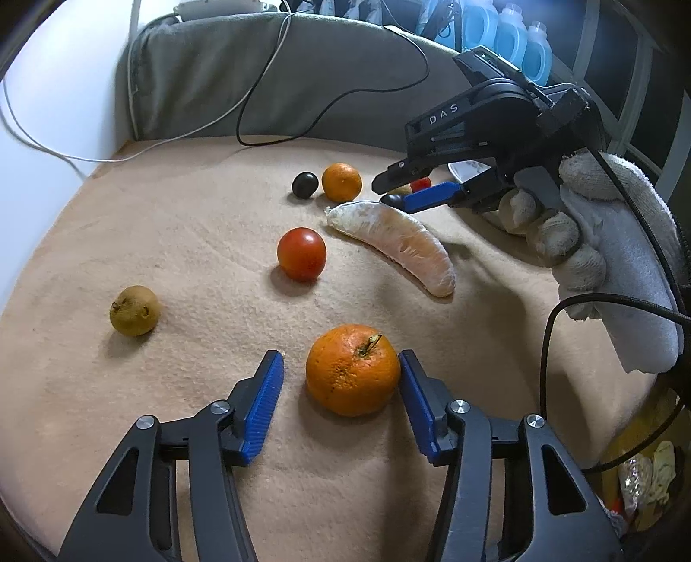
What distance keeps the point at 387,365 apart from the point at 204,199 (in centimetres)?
20.1

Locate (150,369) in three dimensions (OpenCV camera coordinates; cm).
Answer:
(-9.5, 4.2, 10.3)

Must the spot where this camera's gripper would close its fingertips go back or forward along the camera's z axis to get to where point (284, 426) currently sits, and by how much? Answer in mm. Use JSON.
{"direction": "back", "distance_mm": 28}

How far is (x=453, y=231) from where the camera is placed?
0.768 ft

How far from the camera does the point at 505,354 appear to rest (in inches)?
5.70

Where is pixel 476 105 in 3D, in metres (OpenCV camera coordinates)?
(0.070, -0.093, 0.100)

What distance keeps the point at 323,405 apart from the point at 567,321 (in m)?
0.228

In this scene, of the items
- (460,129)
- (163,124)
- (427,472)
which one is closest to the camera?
(427,472)

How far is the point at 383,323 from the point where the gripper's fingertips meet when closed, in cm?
3.4

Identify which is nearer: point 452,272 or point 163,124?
point 452,272

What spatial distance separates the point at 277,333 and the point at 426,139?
14.2cm

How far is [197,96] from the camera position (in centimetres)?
25.6

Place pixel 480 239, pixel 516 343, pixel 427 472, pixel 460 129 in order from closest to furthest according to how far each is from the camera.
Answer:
1. pixel 427 472
2. pixel 460 129
3. pixel 516 343
4. pixel 480 239

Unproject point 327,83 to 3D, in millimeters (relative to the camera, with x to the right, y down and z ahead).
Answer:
(-17, -267, 275)

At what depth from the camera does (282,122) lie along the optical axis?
31.4 centimetres

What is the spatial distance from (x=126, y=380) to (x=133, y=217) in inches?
5.90

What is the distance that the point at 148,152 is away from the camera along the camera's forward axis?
25.8 cm

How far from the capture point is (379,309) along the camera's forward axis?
0.155 meters

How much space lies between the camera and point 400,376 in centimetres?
10.9

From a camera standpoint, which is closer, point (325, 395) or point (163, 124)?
point (325, 395)

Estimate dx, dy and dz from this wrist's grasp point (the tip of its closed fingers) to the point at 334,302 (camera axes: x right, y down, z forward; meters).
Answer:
(-0.003, -0.025, 0.022)

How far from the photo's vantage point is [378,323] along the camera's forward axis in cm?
14.8

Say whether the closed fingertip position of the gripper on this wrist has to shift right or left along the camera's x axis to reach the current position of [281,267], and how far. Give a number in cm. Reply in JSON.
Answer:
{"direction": "left", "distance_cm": 3.5}

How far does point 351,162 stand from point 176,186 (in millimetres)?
198

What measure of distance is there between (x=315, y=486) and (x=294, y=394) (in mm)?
43

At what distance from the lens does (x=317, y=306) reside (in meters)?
0.149

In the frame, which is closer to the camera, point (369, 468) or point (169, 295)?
point (369, 468)
